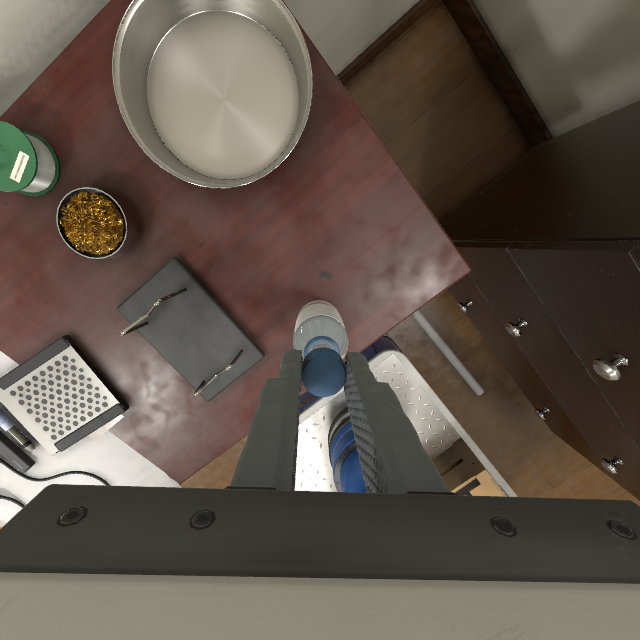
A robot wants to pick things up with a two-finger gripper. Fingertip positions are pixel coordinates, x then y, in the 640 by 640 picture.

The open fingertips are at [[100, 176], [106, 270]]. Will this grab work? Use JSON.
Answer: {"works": true}

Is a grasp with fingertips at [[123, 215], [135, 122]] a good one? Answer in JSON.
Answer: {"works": false, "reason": "finger_hits_object"}

